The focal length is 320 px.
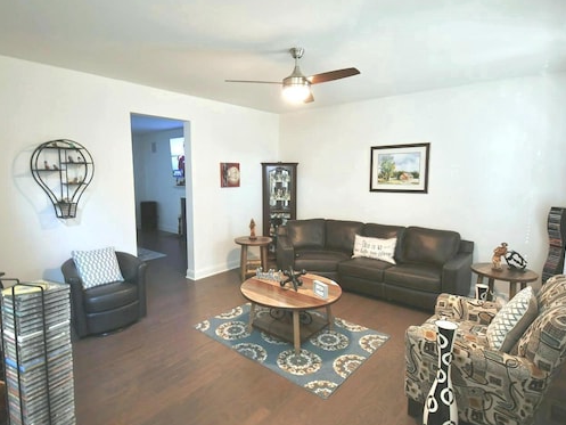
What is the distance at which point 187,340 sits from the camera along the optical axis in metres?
3.01

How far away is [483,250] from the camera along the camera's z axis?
416 cm

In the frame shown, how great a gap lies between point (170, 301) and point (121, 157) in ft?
6.18

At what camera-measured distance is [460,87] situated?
4136 mm

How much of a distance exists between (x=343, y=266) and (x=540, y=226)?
2281mm

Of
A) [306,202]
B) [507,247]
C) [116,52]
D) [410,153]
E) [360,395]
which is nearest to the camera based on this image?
[360,395]

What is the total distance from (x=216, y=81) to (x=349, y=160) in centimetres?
246

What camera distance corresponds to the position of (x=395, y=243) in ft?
14.5

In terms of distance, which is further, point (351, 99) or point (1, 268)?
point (351, 99)

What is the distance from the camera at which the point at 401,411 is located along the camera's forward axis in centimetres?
219

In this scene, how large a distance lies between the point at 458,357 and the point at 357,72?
7.00 ft

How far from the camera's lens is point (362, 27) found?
2.44 m

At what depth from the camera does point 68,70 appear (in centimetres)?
329

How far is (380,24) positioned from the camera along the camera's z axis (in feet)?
7.87

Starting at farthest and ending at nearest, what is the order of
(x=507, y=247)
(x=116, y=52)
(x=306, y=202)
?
(x=306, y=202) > (x=507, y=247) > (x=116, y=52)

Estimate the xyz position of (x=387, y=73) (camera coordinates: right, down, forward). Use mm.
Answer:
(1165, -1554, 3586)

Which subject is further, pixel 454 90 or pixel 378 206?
pixel 378 206

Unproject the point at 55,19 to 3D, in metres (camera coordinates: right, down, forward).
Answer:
(-1.66, -1.40, 2.22)

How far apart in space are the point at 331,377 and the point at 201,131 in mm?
3668

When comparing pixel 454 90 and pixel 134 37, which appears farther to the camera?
pixel 454 90

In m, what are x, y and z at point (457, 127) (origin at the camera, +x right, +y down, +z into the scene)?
(2.25, -1.11, 4.21)

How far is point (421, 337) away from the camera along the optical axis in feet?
6.74

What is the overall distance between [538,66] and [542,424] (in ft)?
10.9
